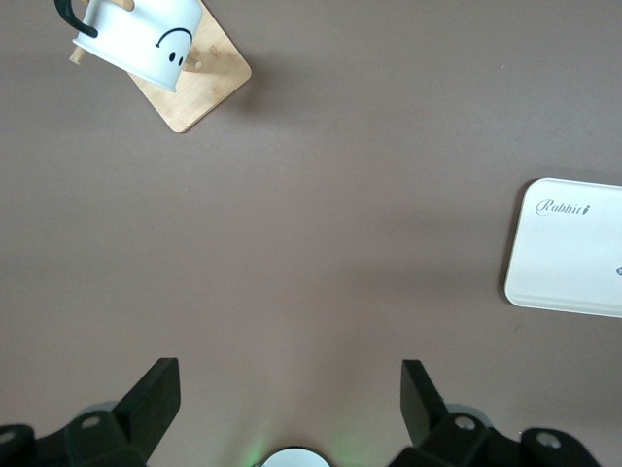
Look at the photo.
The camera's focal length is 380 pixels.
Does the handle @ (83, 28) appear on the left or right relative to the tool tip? left
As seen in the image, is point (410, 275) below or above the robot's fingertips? above
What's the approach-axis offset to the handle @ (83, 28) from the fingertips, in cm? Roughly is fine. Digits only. 17
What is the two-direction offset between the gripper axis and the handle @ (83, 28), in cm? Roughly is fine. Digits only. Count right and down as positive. -18, -22
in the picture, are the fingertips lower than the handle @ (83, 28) yes
